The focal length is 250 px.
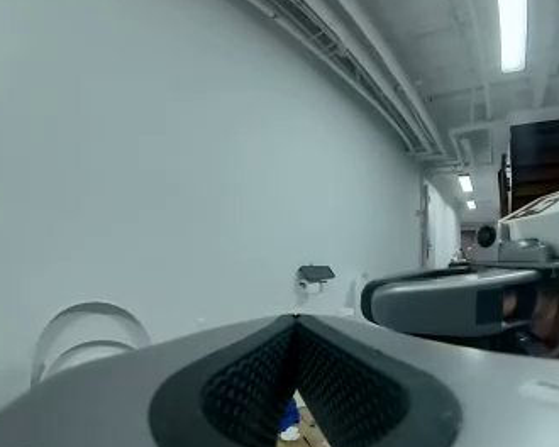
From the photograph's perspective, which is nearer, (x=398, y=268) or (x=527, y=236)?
(x=527, y=236)

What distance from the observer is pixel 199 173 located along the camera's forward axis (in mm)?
1061

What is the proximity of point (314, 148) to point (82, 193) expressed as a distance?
4.292 ft

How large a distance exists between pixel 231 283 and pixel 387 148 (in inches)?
84.72

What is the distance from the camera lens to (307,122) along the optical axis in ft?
5.147

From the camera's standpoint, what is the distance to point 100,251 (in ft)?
2.629

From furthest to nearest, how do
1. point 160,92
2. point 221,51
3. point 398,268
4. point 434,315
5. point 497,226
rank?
point 398,268 > point 221,51 > point 160,92 > point 497,226 > point 434,315

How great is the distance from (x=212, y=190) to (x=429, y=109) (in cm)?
262.1

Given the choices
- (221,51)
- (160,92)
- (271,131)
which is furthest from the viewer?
(271,131)

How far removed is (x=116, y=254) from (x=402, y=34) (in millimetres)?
2318

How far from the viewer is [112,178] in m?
0.822

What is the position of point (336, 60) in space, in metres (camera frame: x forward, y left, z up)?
(1.583, -0.400, 1.175)

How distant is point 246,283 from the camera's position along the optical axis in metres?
1.238

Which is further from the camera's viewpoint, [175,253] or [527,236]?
[175,253]

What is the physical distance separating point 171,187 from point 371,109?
209.6 cm

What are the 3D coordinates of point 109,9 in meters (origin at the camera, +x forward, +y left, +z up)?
(0.707, 0.702, 0.823)

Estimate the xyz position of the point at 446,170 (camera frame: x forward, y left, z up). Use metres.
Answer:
(3.480, -2.626, 0.796)

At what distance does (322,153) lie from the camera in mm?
1677

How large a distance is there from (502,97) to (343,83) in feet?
5.663

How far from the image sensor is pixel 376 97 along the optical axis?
1994mm

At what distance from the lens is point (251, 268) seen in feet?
4.128

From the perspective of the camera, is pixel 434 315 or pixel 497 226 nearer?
pixel 434 315

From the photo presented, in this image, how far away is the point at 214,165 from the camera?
1.114 metres
